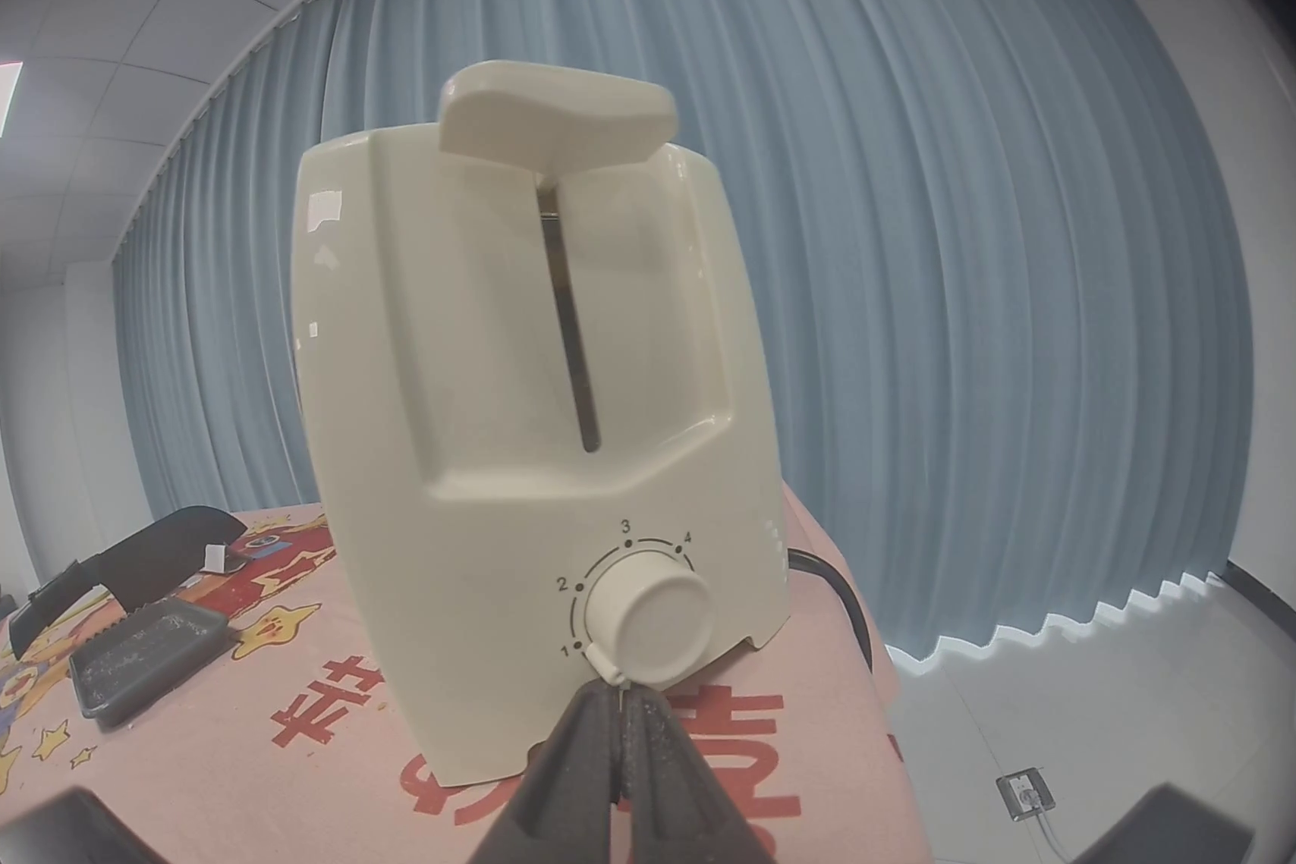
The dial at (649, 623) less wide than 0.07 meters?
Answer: Yes
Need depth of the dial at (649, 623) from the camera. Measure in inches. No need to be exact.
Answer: Approximately 3 inches
